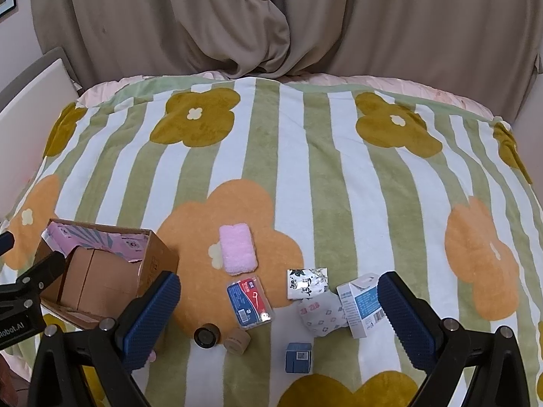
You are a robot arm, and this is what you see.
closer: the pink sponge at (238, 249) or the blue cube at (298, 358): blue cube
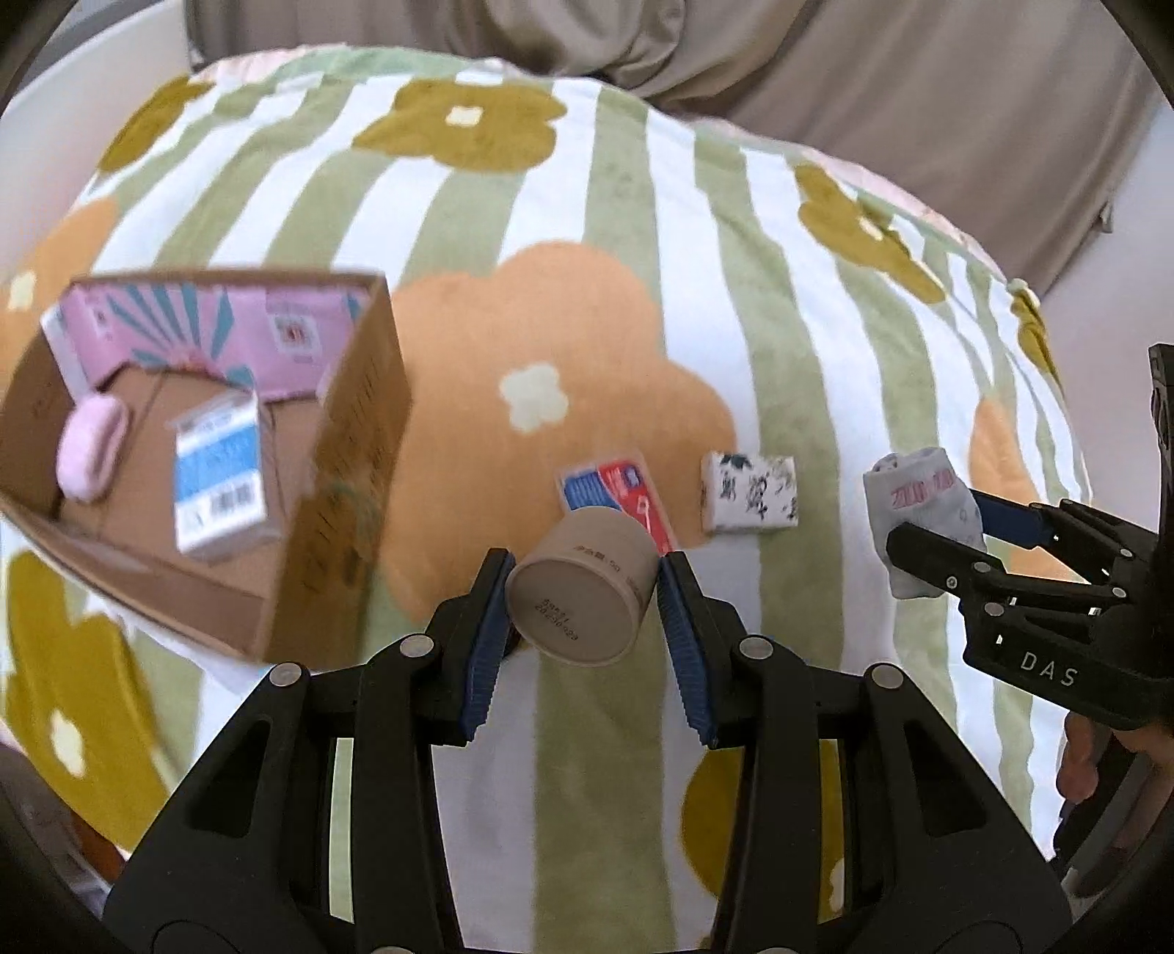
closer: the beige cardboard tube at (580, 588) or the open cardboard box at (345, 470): beige cardboard tube
